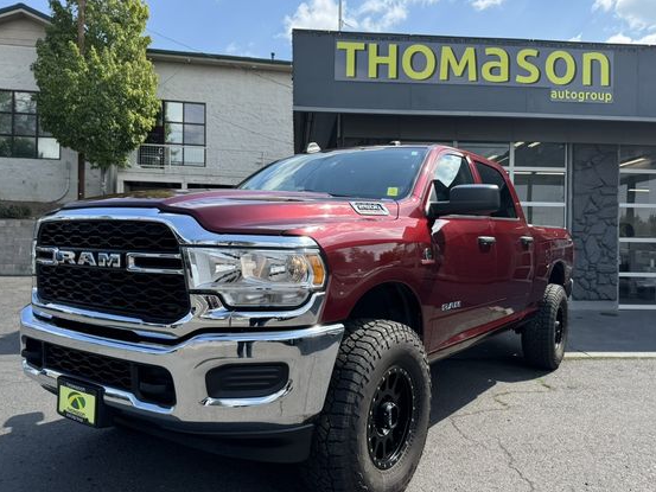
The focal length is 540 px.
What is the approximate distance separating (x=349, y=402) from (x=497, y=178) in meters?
3.20

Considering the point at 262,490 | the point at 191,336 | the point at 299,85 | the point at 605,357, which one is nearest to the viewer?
the point at 191,336

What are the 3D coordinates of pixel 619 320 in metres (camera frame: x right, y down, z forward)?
(4.92, 1.26, 8.99)

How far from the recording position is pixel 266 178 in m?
4.27

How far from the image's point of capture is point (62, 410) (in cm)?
267

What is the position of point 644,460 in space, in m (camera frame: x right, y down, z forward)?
(2.02, 1.37, 3.39)

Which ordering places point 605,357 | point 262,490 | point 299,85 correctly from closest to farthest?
point 262,490 < point 605,357 < point 299,85

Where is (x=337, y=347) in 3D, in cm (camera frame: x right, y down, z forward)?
(4, 45, 238)

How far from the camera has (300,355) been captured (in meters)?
2.23

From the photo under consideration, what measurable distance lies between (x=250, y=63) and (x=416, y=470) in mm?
21562

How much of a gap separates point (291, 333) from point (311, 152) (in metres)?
2.58

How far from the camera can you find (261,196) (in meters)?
2.72

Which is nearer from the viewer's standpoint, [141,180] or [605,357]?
[605,357]

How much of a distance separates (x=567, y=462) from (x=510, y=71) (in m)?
7.40

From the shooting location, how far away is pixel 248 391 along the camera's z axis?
2220 mm

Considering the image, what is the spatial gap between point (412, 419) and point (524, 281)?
2.31 metres

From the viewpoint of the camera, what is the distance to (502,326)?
454cm

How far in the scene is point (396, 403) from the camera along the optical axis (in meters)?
2.84

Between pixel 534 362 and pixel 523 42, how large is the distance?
606 centimetres

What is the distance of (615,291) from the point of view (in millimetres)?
10258

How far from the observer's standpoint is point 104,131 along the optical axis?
18.1 meters

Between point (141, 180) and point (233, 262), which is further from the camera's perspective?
point (141, 180)

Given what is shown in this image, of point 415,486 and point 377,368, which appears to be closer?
point 377,368
